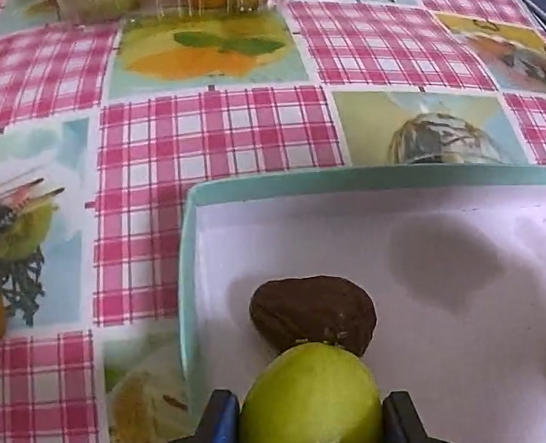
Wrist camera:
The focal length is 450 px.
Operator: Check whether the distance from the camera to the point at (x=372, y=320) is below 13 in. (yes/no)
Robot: yes
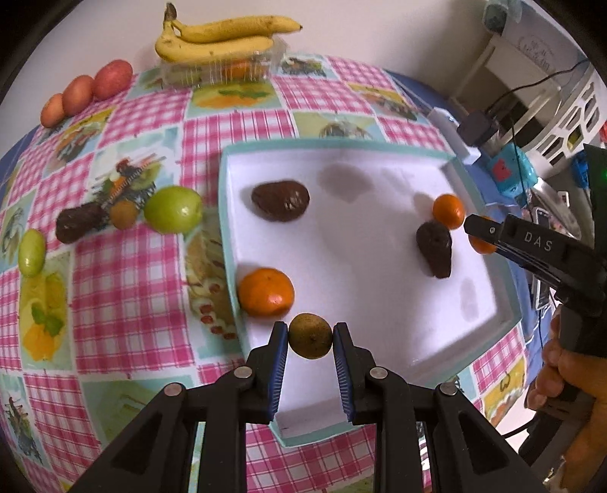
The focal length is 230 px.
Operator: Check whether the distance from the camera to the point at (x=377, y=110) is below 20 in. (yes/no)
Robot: yes
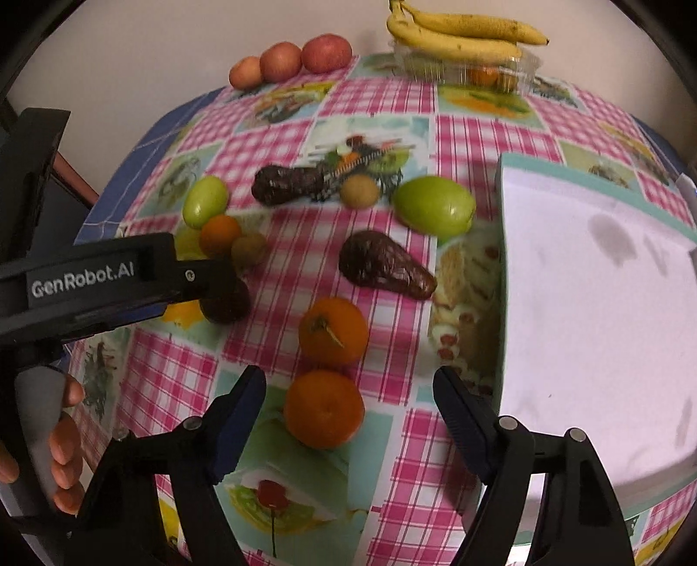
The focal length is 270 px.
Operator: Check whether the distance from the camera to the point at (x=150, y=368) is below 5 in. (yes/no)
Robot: no
